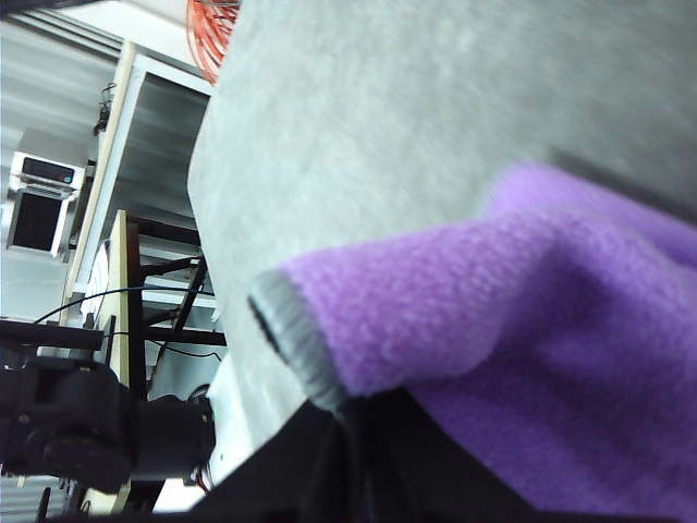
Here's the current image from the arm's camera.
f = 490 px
Judge whether pixel (521, 466) lies more than 0.08 m away from the camera.
Answer:
Yes
Tell me how far into the scene pixel (254, 367) sits, measured from the camera. Tell me briefly.
Answer:
Approximately 0.365 m.
How far apart, point to point, are pixel (445, 485) and pixel (521, 466)? Tell me briefly.
Answer:
Around 0.062 m.
Seen from the camera, which is farther off, pixel (352, 186) or pixel (624, 33)? Tell me briefly.
Answer:
Pixel (352, 186), I'd say.
depth of pixel (59, 463)
Answer in a sentence.
Answer:
I'd estimate 0.370 m.
Which one is more in the foreground, pixel (578, 187) or pixel (445, 485)? Tell me briefly.
Answer:
Going with pixel (445, 485).
